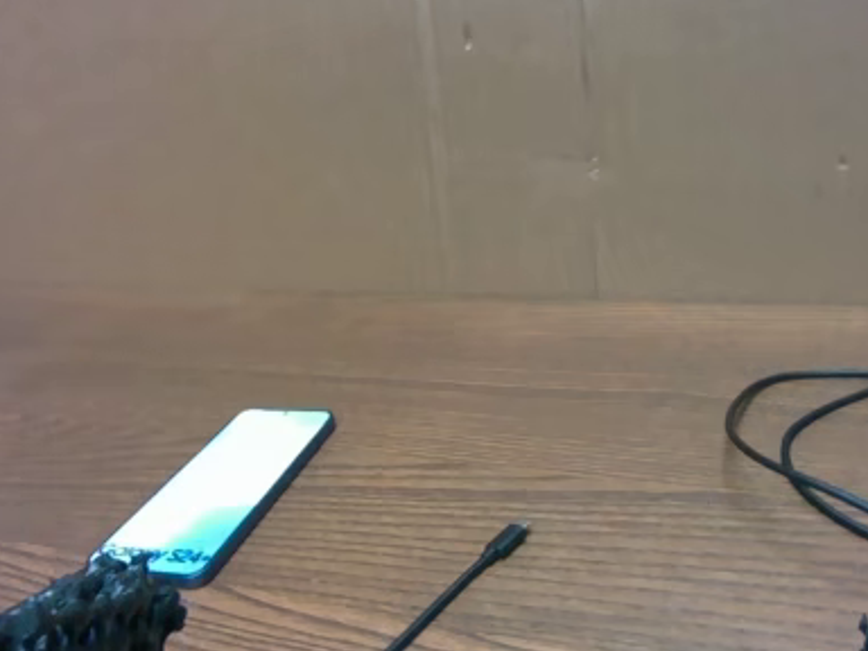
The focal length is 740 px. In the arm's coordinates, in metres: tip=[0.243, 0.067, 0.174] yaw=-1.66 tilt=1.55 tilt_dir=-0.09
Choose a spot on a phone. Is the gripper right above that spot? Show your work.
Phone: pixel (188, 530)
Going straight down, the gripper lands: below the picture
Gap right in the picture: about -0.204 m
Gap up in the picture: about 0.245 m
Picture right, in the arm's axes = (cos(yaw), sin(yaw)) = (cos(-1.66), sin(-1.66)) = (-0.089, -0.996)
Picture up, in the arm's axes = (-sin(yaw), cos(yaw)) = (0.996, -0.089)
Move = gap right * picture right + gap up * picture up = -0.204 * (-0.089, -0.996) + 0.245 * (0.996, -0.089) = (0.262, 0.181) m
Target = tip + move = (0.243, 0.067) + (0.262, 0.181) = (0.505, 0.248) m
Distance to move = sqrt(0.262^2 + 0.181^2) = 0.318 m
Lined up (within 0.02 m)? 0.318 >= 0.02, so no
